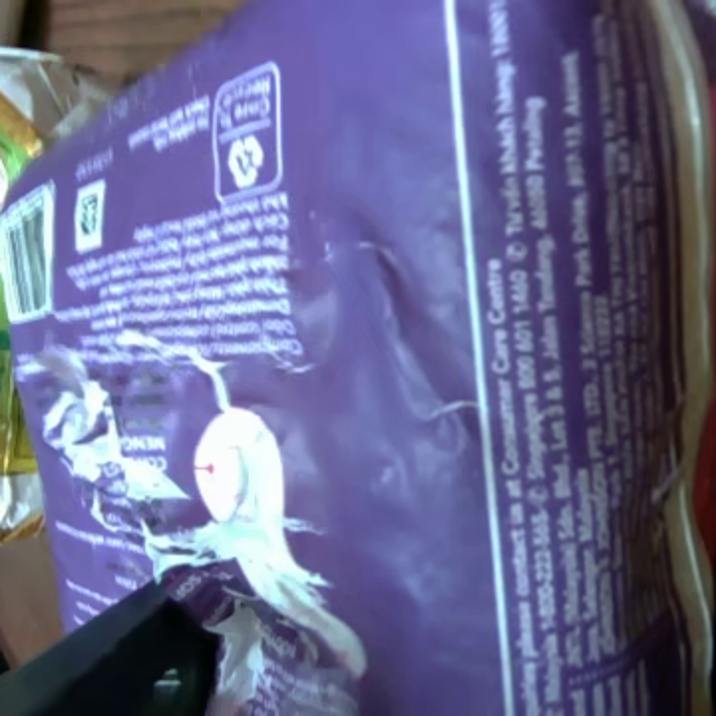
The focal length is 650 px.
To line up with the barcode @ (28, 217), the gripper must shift left.
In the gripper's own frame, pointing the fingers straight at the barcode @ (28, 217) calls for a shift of 7.7 centimeters left and 4.5 centimeters up.
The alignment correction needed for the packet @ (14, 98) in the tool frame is 9.7 centimeters left and 6.4 centimeters up.
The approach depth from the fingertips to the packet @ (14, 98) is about 8.0 centimeters.
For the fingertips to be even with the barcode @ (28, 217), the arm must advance 4.5 centimeters.
